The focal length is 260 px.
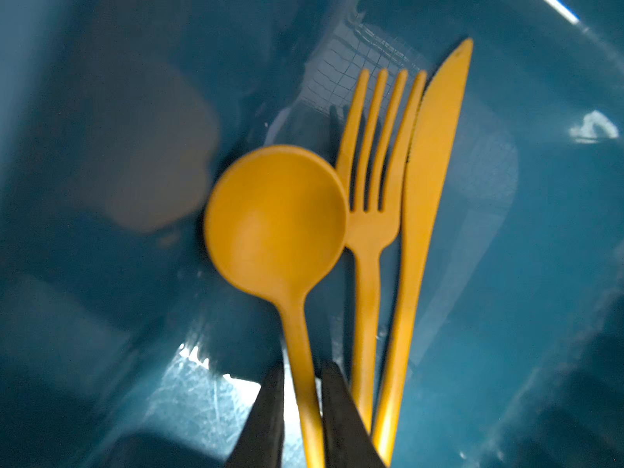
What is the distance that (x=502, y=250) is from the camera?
9.8 cm

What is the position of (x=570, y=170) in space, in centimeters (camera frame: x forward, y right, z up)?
(9.4, 8.7, 2.0)

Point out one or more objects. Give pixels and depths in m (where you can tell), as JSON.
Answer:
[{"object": "fork", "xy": [371, 226], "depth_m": 0.088}, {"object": "spoon", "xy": [273, 215], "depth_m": 0.078}, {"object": "knife", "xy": [428, 182], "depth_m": 0.089}, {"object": "dark blue tub", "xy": [80, 284]}]

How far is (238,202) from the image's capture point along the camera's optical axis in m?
0.07

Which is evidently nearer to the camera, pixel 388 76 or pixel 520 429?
pixel 388 76

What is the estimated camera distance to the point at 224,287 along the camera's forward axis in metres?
0.08

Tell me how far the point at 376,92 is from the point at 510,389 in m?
0.12

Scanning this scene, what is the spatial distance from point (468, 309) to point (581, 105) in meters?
0.07

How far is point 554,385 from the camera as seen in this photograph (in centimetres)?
10.7

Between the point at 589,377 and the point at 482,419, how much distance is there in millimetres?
39

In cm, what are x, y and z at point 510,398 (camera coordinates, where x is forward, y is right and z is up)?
(11.1, 7.9, -6.1)

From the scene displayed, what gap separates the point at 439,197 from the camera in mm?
90

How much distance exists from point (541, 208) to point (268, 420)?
0.357ft

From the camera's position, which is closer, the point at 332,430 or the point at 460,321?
the point at 332,430

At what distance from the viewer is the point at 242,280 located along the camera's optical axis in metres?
0.08

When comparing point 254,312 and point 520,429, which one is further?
point 520,429

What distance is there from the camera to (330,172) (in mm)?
76

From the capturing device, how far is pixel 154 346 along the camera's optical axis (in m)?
0.08
